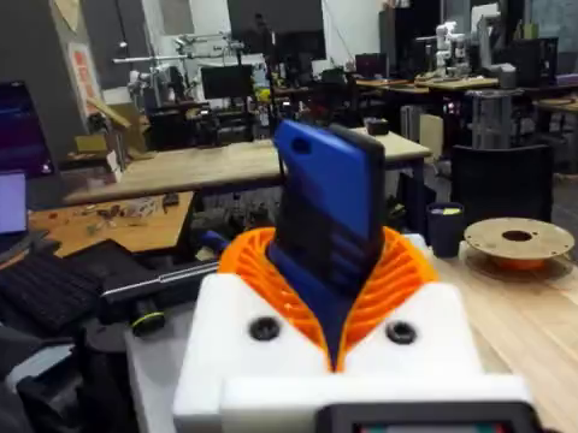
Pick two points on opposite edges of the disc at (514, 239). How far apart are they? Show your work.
True size ≈ 22.1 cm
Opposite edges: (465, 239), (573, 239)
Size in pixels = 573 − 465 = 108 px
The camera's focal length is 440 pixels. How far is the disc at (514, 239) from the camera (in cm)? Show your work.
Depth = focal length × true size ÷ size in pixels = 440 × 22.1 ÷ 108 = 90.0 cm
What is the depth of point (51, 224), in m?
1.762
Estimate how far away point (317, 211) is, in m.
0.170
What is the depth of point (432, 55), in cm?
524.8
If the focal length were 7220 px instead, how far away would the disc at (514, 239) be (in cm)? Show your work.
Depth = focal length × true size ÷ size in pixels = 7220 × 22.1 ÷ 108 = 1477.4 cm
